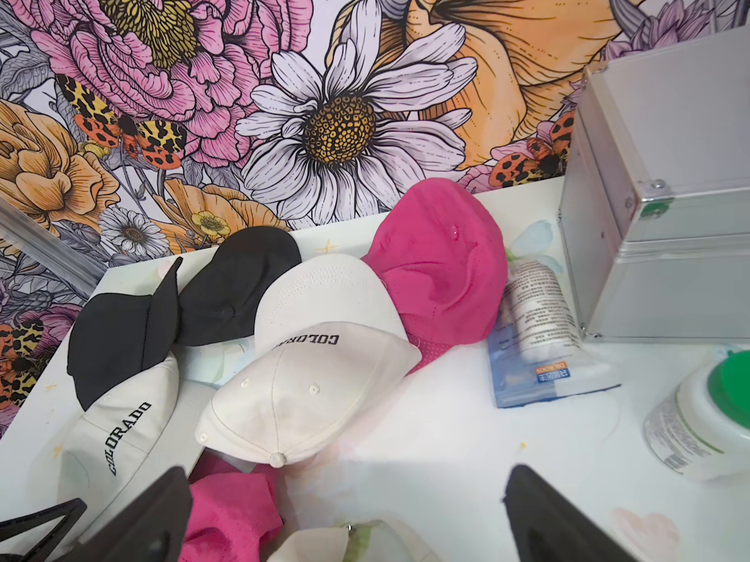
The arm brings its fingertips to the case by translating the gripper 195 millimetres right, 47 millimetres up and 126 millimetres forward.
